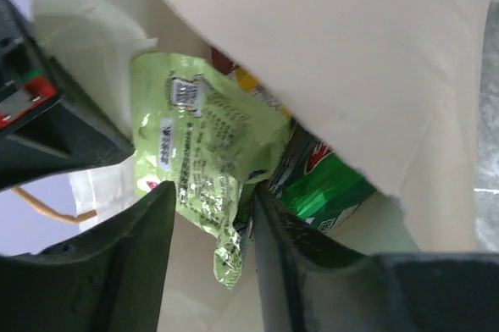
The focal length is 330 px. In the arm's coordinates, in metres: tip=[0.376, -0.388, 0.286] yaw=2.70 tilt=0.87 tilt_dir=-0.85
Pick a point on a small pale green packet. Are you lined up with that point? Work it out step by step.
Small pale green packet: pixel (202, 147)
Spot straight below the gripper: (229, 191)
Error right in the picture ≈ -0.010 m
Error up in the picture ≈ 0.021 m
Picture right, in the arm's axes = (cos(yaw), sin(yaw)) = (cos(2.70), sin(2.70)) = (-0.904, 0.427)
Picture up, in the arm's axes = (-sin(yaw), cos(yaw)) = (-0.427, -0.904)
Move = error right × picture right + error up × picture up = -0.010 × (-0.904, 0.427) + 0.021 × (-0.427, -0.904) = (0.000, -0.023) m
Target = tip + move = (0.376, -0.388) + (0.000, -0.023) = (0.376, -0.411) m
Distance to move = √(0.000² + (-0.023)²) = 0.023 m
Lined up (within 0.02 m)? 0.023 ≥ 0.02, so no
